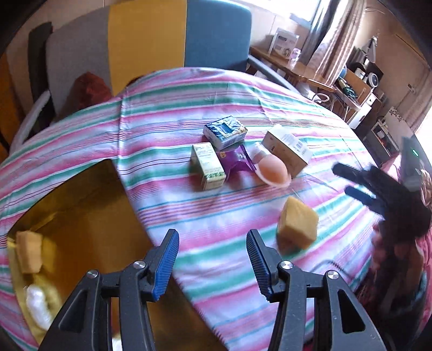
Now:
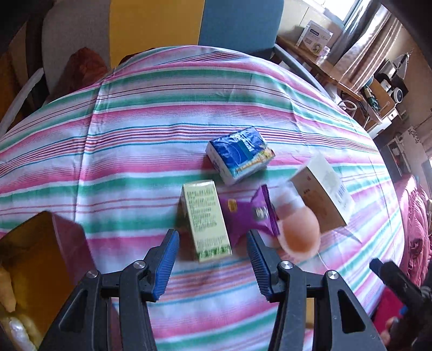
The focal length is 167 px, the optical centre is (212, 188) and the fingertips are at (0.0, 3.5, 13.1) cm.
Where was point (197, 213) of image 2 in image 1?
[203, 156]
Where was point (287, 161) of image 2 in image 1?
[258, 136]
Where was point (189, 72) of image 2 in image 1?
[185, 87]
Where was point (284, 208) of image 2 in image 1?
[257, 156]
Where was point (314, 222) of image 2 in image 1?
[280, 163]
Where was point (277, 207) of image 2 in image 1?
[253, 157]
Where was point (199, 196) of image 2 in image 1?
[202, 149]
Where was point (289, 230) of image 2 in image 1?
[263, 167]
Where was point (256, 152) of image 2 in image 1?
[234, 128]
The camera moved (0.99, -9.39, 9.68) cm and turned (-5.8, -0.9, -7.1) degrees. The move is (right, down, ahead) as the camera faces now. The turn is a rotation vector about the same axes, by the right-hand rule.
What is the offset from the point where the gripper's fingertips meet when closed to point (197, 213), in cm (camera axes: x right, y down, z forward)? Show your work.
Match in image 1: (203, 156)
Lens distortion: small
Without the rotation = (203, 156) rotated by (5.8, 0.9, 7.1) degrees = (211, 137)
Parallax in y = 137 - 213 = -76 px
Pixels from centre = 137 - 188 = -51 px
Depth = (focal length · move down - pixels from centre · move ahead) / parallax = (167 · (-9.39) - (-51) · 9.68) / (-76) = (-1568.13 - (-493.68)) / (-76) = -1074.45 / (-76) = 14.1 cm
Right of the camera = (x - centre x) · depth / focal length = (197 - 212) · 14.1 / 167 = -1.3 cm
Down from the camera = (y - centre y) · depth / focal length = (213 - 188) · 14.1 / 167 = 2.1 cm
Offset = (right, down, depth) - fingertips = (-1.3, 2.1, 14.1) - (0.0, 3.5, 13.1) = (-1.3, -1.4, 1.0) cm
Between the fingers? maybe
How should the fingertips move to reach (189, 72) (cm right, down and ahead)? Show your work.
Match in image 1: (185, 87)
Lens distortion: too large to triangulate
Depth by eye ≈ 21.6 cm
Right of the camera ≈ -3.6 cm
Down from the camera ≈ -18.5 cm
Offset = (right, down, depth) - fingertips = (-3.6, -18.5, 21.6) - (0.0, 3.5, 13.1) = (-3.6, -22.0, 8.5) cm
Between the fingers? no
